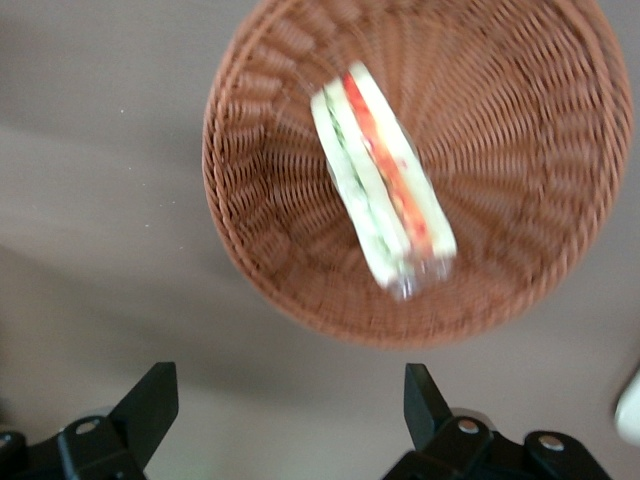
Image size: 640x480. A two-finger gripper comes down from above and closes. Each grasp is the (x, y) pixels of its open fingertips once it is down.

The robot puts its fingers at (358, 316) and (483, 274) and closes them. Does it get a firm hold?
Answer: No

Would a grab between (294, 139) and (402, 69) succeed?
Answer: No

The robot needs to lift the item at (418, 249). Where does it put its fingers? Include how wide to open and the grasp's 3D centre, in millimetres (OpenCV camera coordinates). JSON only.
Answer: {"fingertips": [[334, 240], [453, 171]], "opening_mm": 82, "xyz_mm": [42, -23, 236]}

